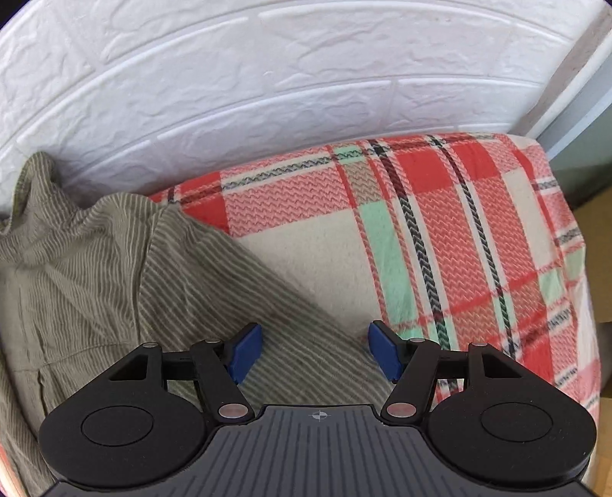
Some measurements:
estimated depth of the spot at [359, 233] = 17.2 centimetres
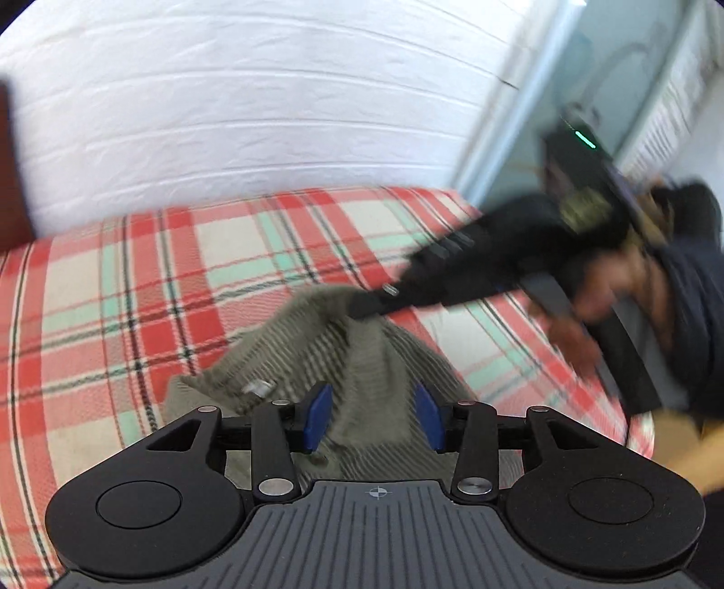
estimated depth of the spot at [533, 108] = 60.1 centimetres
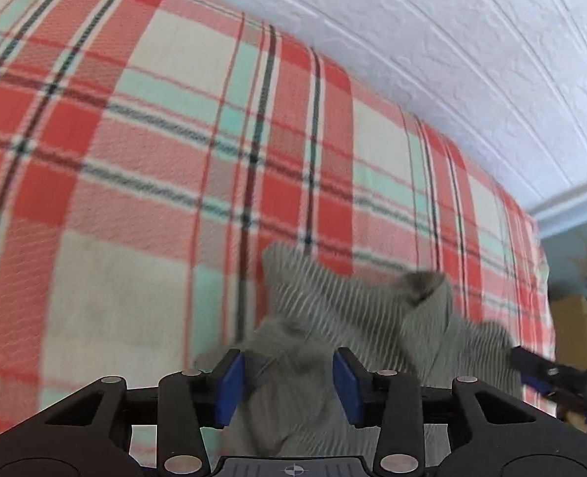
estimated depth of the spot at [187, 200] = 21.6 centimetres
